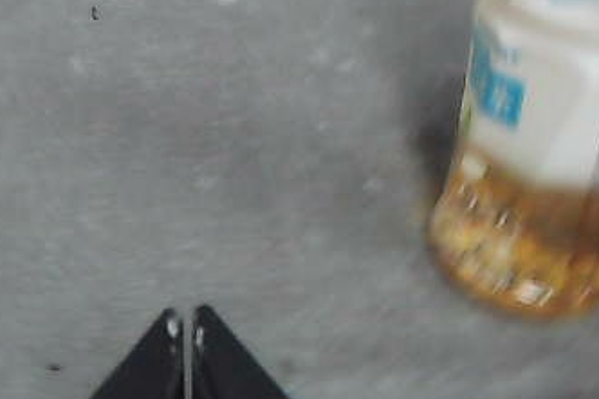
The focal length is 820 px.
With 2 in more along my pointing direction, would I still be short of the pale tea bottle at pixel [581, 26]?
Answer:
Yes
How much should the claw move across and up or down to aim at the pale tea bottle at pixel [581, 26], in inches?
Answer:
Right: 4.0 in / up: 0.9 in
